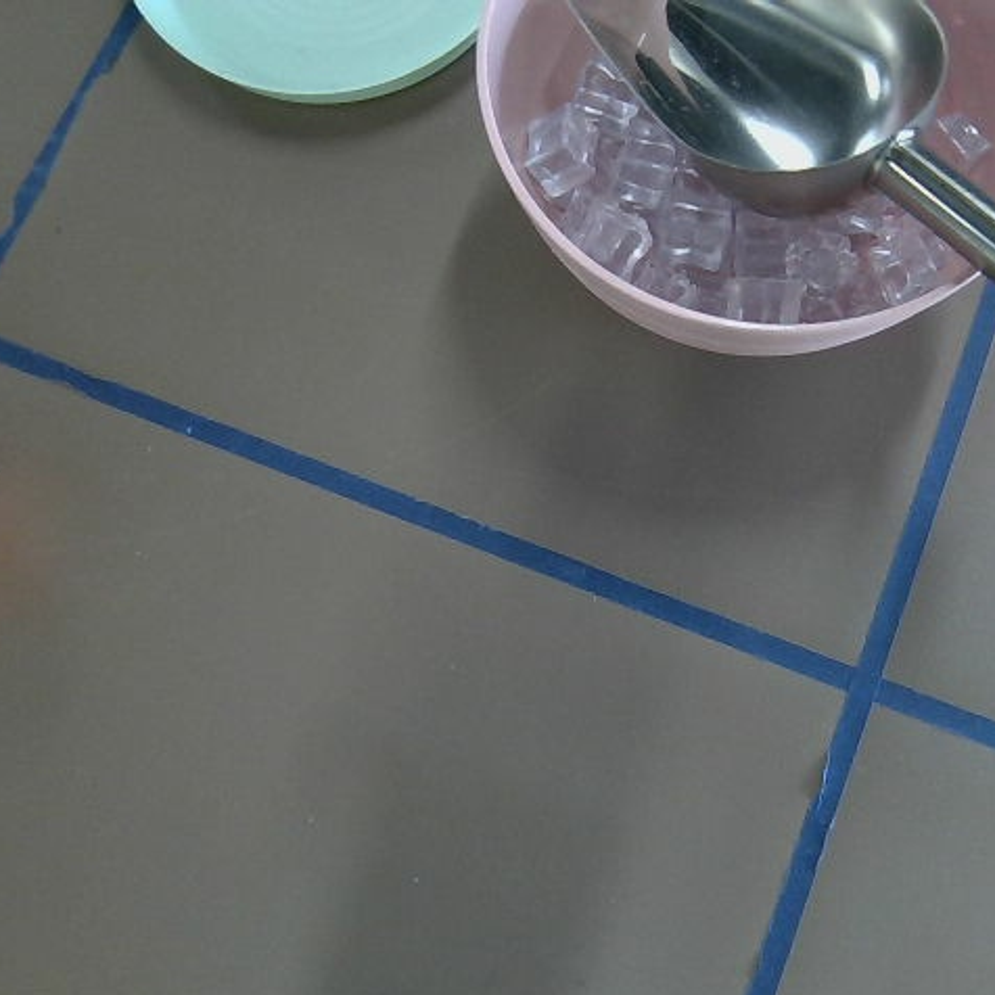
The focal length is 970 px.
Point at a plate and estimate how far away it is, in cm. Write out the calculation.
Position in the image: (293, 51)
Edge pixels: (178, 51), (463, 51)
Apparent span = 463 - 178 = 285 px
Real span ≈ 12.2 cm
Distance = focal length · real span / apparent span = 970 · 12.2 / 285 = 41.5 cm
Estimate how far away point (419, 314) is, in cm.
40.1
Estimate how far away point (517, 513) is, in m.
0.384
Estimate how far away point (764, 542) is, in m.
0.381
